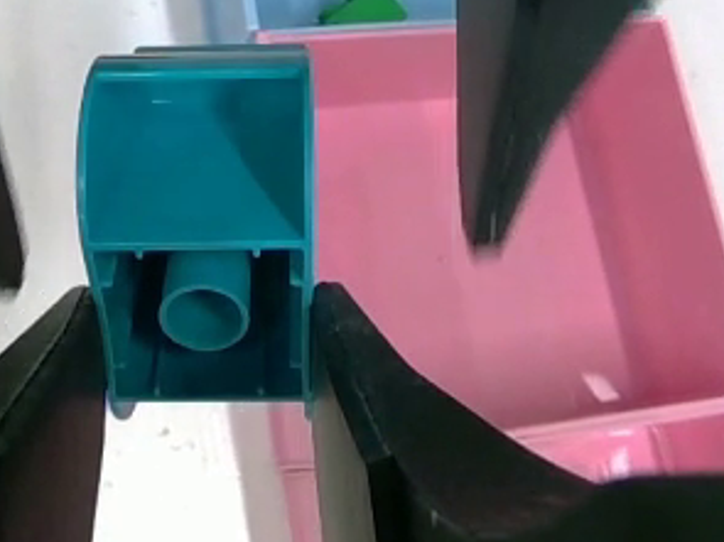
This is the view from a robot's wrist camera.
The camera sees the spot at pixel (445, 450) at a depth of 8.7 cm.
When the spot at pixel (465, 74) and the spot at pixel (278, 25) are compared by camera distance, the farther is the spot at pixel (278, 25).
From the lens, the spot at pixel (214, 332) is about 14.8 cm away.
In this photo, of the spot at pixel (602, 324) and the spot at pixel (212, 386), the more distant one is the spot at pixel (602, 324).
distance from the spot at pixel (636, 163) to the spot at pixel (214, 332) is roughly 30.4 cm
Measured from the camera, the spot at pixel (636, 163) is 41.4 cm away.
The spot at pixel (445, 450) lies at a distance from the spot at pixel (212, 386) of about 7.4 cm.
